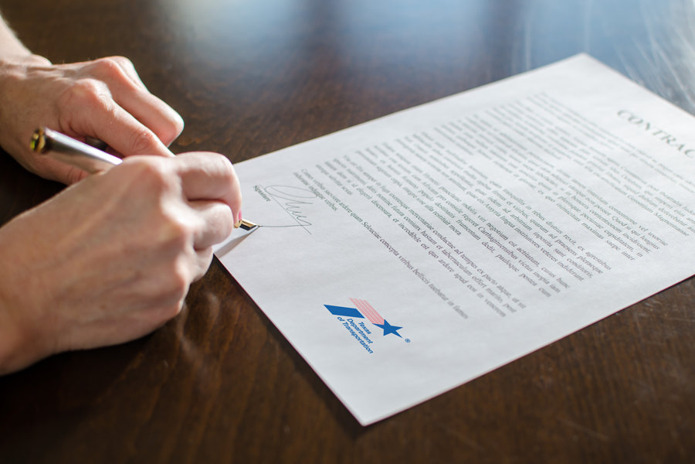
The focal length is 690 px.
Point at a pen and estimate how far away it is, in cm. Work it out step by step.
Pixel: (85, 157)
Edge pixels: (32, 135), (255, 226)
Apparent size = sqrt((255 - 32)^2 + (226 - 135)^2) = 241 px
Real size: about 13.0 cm
Distance from the camera = focal length * real size / apparent size = 690 * 13.0 / 241 = 37.2 cm
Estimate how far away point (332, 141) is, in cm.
53.4
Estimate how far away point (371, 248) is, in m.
0.431
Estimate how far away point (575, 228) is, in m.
0.445
